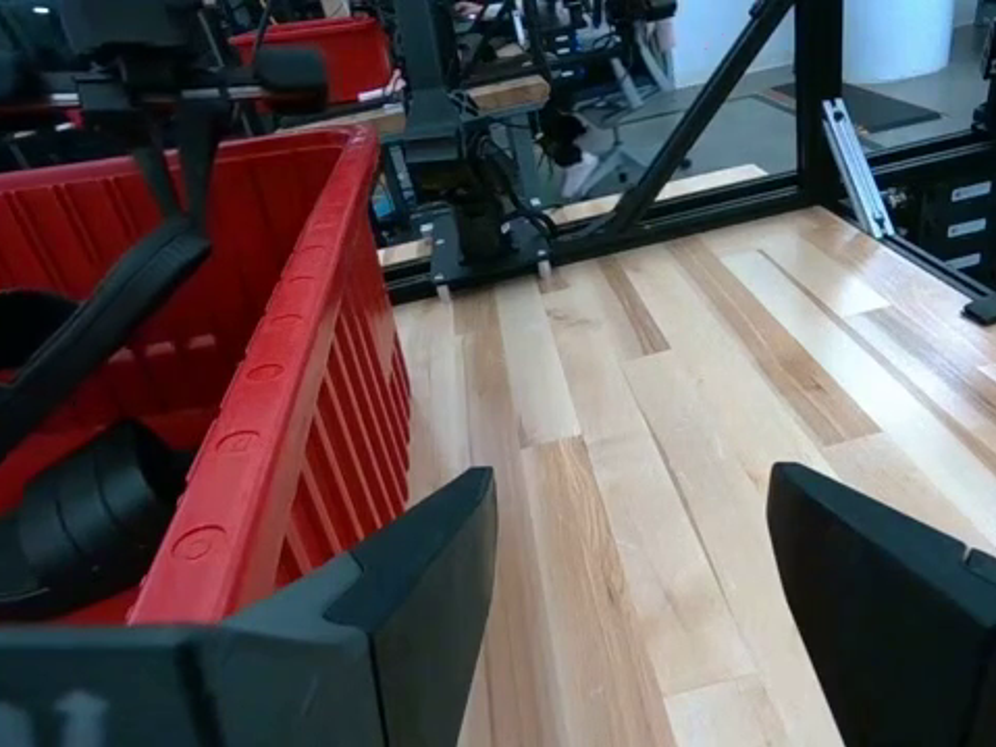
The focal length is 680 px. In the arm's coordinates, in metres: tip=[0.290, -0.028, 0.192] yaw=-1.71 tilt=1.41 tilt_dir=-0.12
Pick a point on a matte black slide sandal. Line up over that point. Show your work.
Matte black slide sandal: at (42, 560)
Going straight down, the gripper lands: below the picture
Offset right in the picture ~ -0.340 m
Offset up in the picture ~ 0.193 m
Picture right, in the arm's axes = (cos(yaw), sin(yaw)) = (cos(-1.71), sin(-1.71)) = (-0.139, -0.990)
Picture up, in the arm's axes = (-sin(yaw), cos(yaw)) = (0.990, -0.139)
Move = offset right * picture right + offset up * picture up = -0.340 * (-0.139, -0.990) + 0.193 * (0.990, -0.139) = (0.238, 0.310) m
New position = tip + move = (0.290, -0.028) + (0.238, 0.310) = (0.528, 0.282) m
Distance to move = sqrt(0.238**2 + 0.310**2) = 0.391 m
Lined up to begin with (within 0.02 m)? 0.391 >= 0.02, so no
